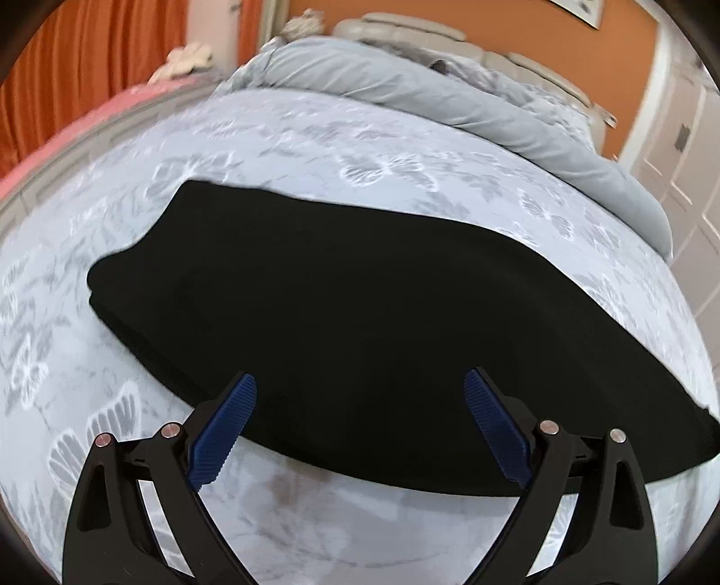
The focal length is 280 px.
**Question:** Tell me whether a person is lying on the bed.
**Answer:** No, nobody is.

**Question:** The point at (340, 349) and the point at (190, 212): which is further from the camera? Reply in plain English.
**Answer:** The farther one is the point at (190, 212).

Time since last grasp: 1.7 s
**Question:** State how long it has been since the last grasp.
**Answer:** 1.7 s

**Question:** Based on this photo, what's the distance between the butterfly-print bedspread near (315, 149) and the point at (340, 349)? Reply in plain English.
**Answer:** That's roughly 0.336 m.

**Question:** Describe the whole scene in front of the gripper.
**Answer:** A folded black cloth item, possibly a pair of pants, lies across a bed with a pale butterfly-patterned cover. A rolled grey duvet sits near the padded headboard, with an orange wall behind it. Orange curtains hang on the left, and pale cabinet or door panels stand on the right.

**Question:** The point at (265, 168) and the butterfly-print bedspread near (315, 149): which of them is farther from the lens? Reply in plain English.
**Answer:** I think the butterfly-print bedspread near (315, 149).

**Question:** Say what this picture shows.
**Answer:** A two-fingered gripper with blue pads is held over a bed with a dark piece of fabric spread across it.

